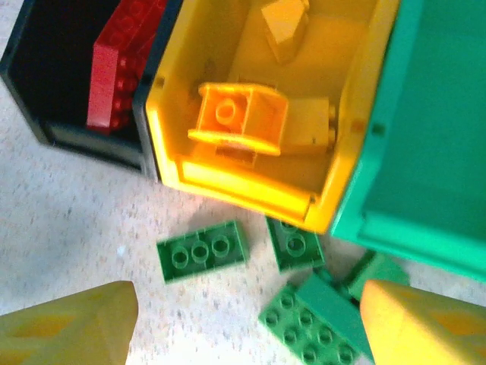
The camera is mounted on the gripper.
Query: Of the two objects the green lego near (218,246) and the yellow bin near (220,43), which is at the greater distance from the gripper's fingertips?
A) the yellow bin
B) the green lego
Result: A
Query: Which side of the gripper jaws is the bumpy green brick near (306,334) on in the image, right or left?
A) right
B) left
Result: A
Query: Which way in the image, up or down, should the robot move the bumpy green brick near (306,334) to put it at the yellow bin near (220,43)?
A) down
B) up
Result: B
